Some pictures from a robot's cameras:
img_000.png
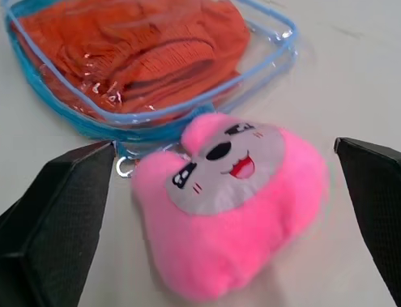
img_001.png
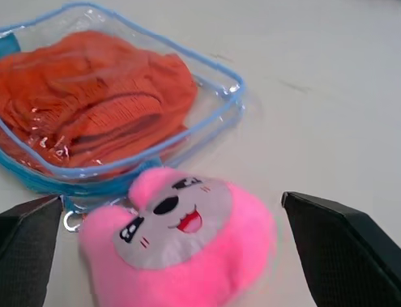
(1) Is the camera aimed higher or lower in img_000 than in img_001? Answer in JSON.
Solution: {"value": "lower"}
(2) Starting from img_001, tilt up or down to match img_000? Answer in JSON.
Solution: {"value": "down"}
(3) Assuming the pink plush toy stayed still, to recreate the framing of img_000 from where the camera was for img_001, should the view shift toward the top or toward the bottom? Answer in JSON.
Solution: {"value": "toward the bottom"}
